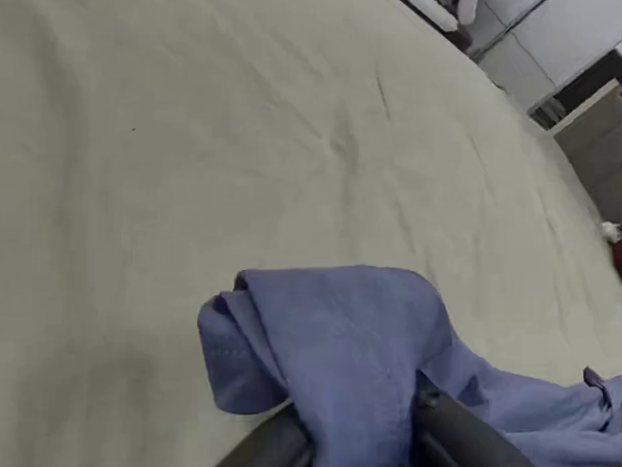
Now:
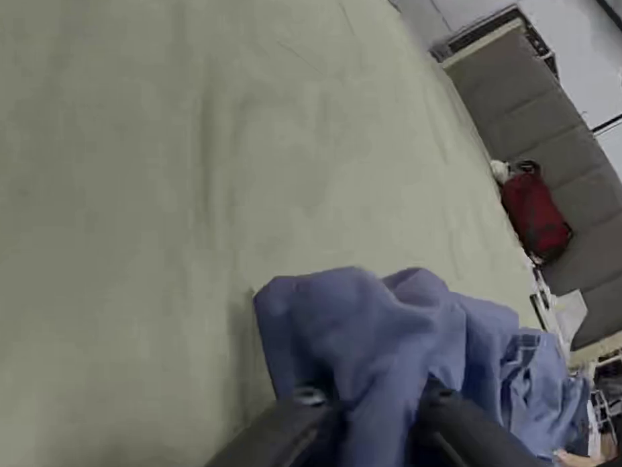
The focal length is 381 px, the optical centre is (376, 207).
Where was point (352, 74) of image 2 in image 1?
[480, 199]
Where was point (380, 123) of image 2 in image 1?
[502, 234]
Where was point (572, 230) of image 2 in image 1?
out of view
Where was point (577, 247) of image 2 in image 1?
out of view
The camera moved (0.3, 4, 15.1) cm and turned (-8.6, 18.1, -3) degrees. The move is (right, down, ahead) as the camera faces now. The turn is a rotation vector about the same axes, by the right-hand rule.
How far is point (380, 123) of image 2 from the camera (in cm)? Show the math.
In image 1: (502, 234)
Lens distortion: small
Without the rotation = (502, 234) rotated by (8.6, -18.1, 3) degrees = (377, 180)
Shift in y = 180 − 123 = 57 px
Pixels from centre = 180 − 207 = -27 px
Depth = (focal length × move down − pixels from centre × move ahead) / shift = (381 × 4 − (-27) × 15.1) / 57 = (1524 − (-407.7)) / 57 = 1931.7 / 57 = 33.9 cm
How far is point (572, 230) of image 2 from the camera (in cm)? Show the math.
In image 1: out of view, so can't triangulate
Depth by eye ≈ 104.1 cm
